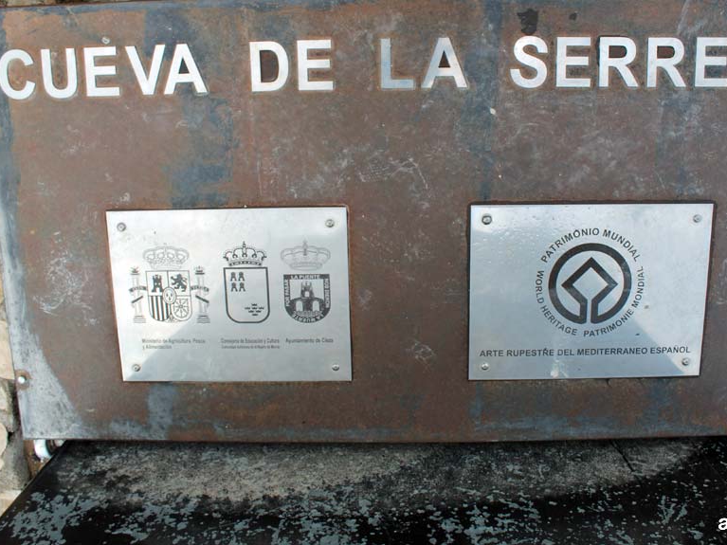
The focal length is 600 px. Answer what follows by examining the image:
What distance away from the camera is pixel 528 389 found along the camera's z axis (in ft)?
3.07

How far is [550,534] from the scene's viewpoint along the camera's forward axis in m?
0.78

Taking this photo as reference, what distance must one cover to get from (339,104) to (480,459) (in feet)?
1.91

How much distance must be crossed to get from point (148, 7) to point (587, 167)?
673 millimetres

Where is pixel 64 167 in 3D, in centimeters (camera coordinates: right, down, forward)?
(-44, -16, 92)

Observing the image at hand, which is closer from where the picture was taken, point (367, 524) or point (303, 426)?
point (367, 524)

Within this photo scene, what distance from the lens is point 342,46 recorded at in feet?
2.83

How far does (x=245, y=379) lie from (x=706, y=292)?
2.38 ft

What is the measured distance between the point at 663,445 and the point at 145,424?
0.83 metres

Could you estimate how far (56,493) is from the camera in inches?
35.9

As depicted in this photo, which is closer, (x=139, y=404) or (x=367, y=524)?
(x=367, y=524)

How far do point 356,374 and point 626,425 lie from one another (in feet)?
1.42

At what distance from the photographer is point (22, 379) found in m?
0.99

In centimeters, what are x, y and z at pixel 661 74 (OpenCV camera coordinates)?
(43, -28, 84)

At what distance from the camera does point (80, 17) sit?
89 centimetres

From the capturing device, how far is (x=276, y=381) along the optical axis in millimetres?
961

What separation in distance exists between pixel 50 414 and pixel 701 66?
112 cm

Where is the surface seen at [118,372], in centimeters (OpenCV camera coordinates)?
(-38, 16, 97)

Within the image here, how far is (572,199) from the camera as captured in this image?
2.87 feet

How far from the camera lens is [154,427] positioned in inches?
38.7
